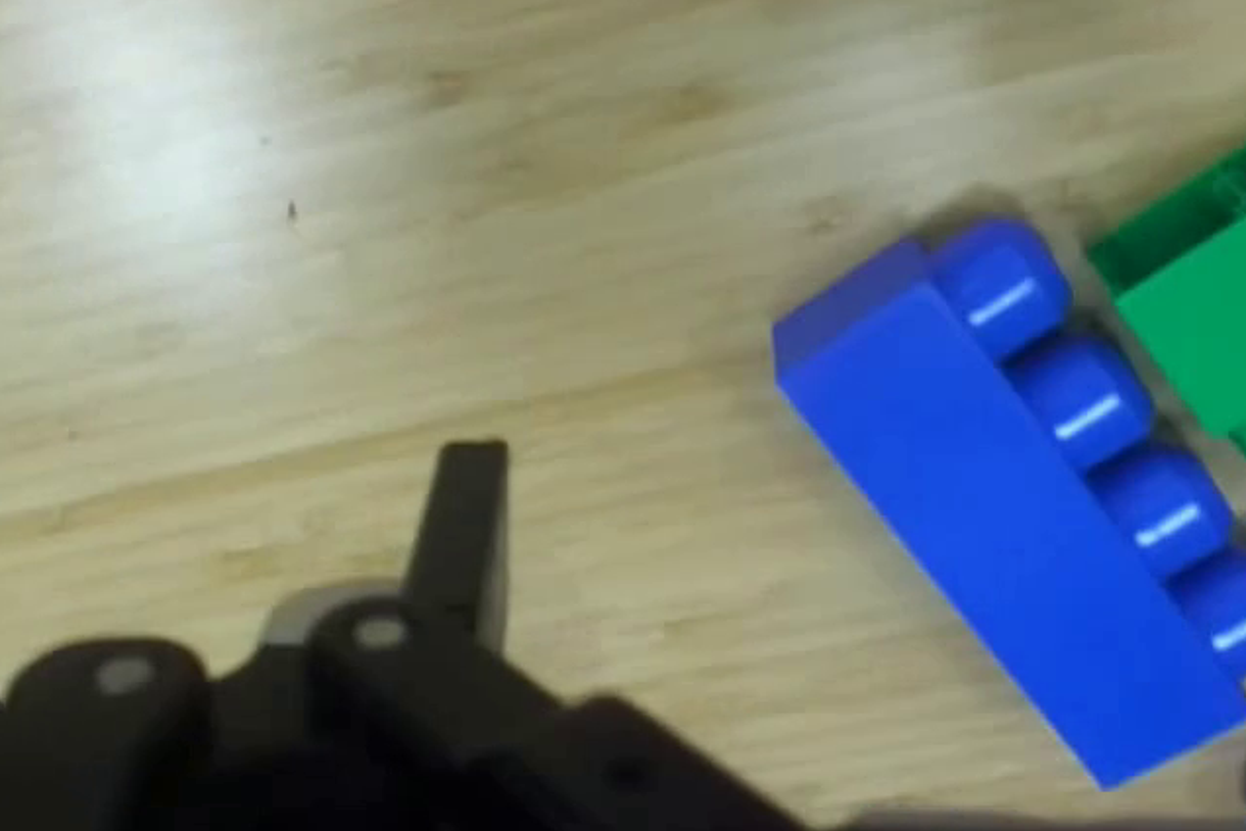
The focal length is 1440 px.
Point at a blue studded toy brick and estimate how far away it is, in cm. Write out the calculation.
Pixel: (974, 412)
Opposite edges: (871, 258), (1211, 735)
Size in pixels = √((1211 - 871)² + (735 - 258)²) = 586 px
Physical size ≈ 12.5 cm
Distance from the camera = focal length × physical size / size in pixels = 1440 × 12.5 / 586 = 30.7 cm
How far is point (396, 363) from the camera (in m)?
0.331
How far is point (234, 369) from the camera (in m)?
0.336
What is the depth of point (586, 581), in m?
0.350
